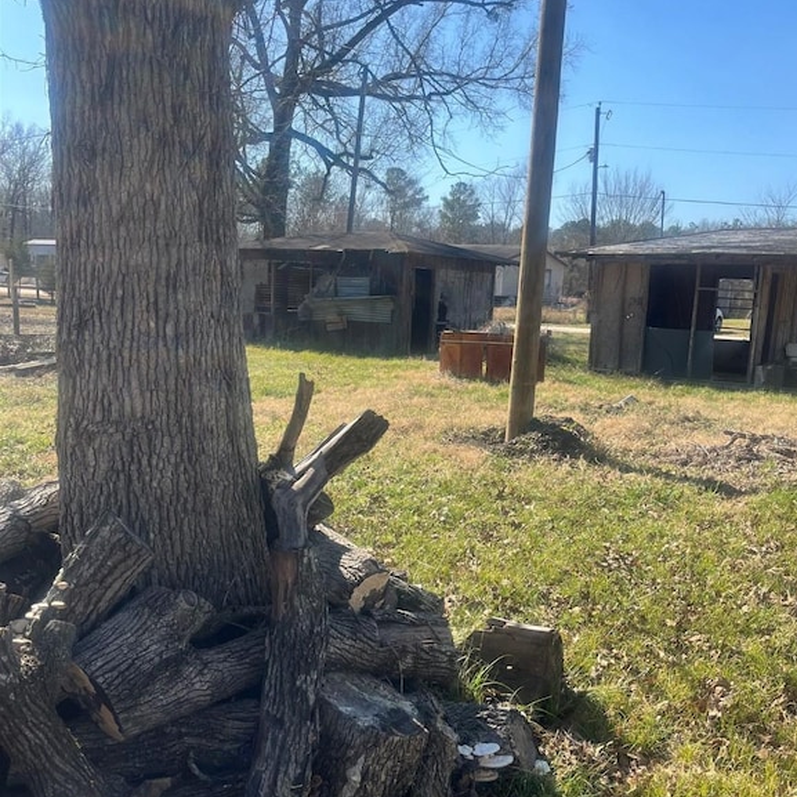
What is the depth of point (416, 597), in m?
3.23
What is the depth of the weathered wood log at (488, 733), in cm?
305.5
